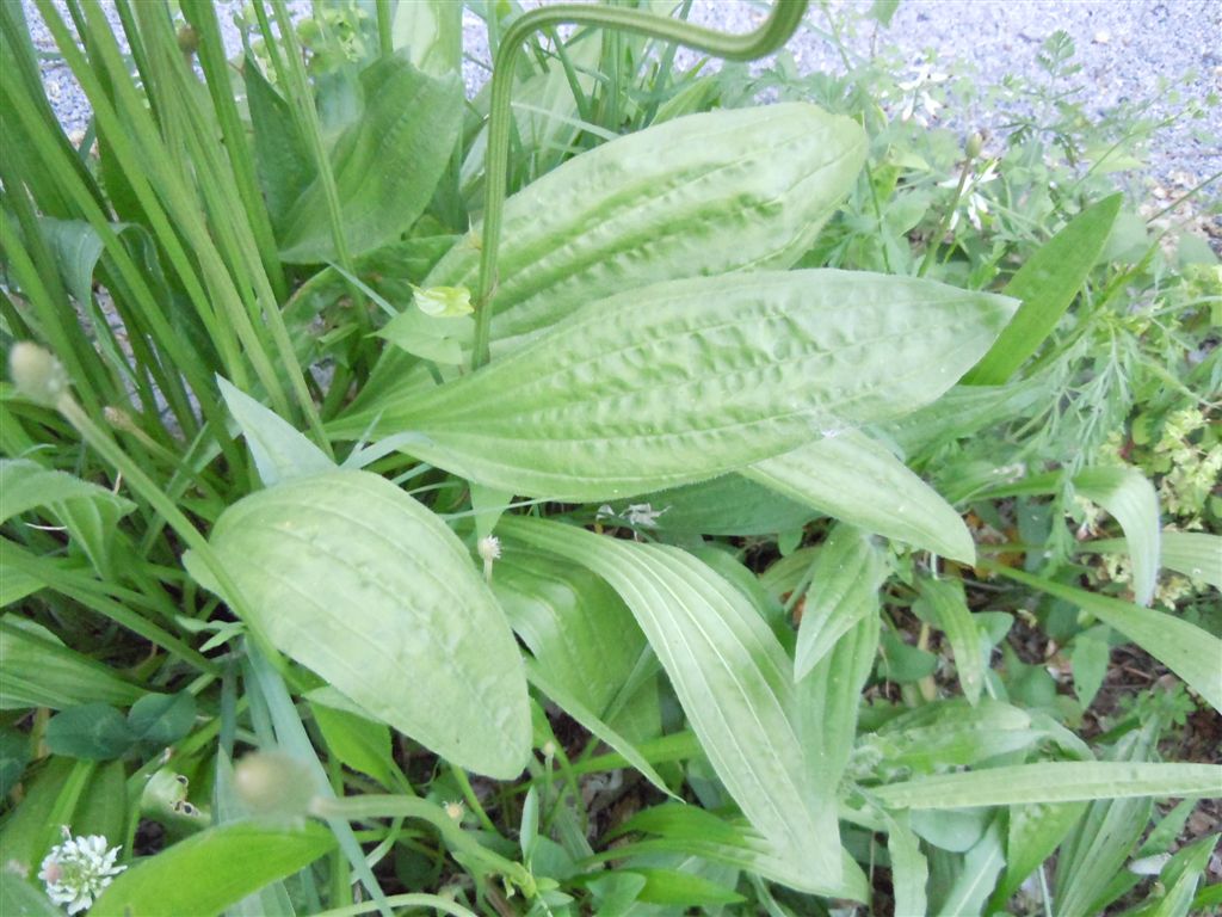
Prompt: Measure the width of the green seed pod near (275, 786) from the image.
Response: 0.010 m

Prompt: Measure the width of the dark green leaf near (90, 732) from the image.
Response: 0.015 m

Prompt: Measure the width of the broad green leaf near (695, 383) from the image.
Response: 0.048 m

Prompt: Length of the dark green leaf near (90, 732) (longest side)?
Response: 0.024 m

